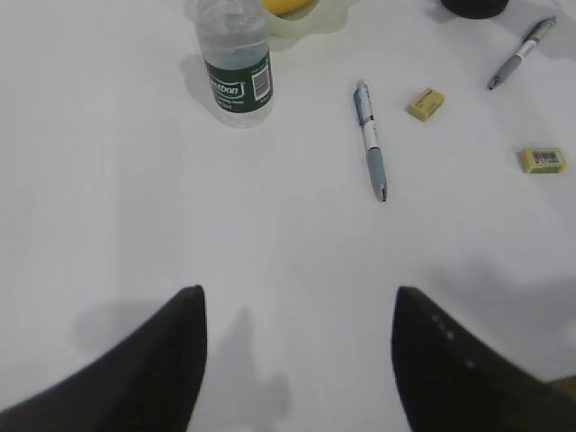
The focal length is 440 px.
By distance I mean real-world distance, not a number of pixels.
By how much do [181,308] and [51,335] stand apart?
284 millimetres

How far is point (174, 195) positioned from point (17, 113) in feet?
0.657

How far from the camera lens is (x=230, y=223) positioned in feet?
1.235

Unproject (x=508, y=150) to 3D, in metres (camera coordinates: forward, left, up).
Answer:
(0.408, -0.202, 0.045)

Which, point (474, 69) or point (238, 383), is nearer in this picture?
point (238, 383)

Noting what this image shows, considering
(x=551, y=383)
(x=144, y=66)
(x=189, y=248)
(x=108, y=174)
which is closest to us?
(x=551, y=383)

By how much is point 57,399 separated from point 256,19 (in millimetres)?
333

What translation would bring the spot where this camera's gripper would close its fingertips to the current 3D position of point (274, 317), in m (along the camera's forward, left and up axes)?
(0.212, 0.013, -0.056)

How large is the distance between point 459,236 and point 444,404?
0.985 ft

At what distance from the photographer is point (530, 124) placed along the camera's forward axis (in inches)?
16.68

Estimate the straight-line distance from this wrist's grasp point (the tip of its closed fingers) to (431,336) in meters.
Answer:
0.040

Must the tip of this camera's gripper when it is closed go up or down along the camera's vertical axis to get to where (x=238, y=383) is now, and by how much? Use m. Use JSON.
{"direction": "down", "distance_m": 0.096}

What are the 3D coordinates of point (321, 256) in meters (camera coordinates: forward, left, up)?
(0.357, -0.027, -0.046)

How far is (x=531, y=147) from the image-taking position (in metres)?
0.410

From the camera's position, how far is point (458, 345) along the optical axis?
87 millimetres

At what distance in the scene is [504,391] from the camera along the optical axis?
0.235 feet

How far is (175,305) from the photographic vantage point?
4.09 inches

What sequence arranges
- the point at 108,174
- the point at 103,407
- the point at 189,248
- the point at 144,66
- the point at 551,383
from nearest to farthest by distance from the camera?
1. the point at 103,407
2. the point at 551,383
3. the point at 189,248
4. the point at 108,174
5. the point at 144,66

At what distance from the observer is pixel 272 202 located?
386 mm

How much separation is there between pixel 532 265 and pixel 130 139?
368 millimetres

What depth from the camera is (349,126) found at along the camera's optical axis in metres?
0.430

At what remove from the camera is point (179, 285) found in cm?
34.8

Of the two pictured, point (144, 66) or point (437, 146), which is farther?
point (144, 66)

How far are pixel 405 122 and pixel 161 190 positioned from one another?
0.239m

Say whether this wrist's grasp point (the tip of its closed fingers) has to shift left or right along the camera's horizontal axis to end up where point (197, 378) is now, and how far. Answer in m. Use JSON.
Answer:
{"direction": "left", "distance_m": 0.025}

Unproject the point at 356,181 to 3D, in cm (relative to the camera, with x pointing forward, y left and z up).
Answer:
(39.6, -6.2, 1.7)

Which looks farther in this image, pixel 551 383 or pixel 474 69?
pixel 474 69
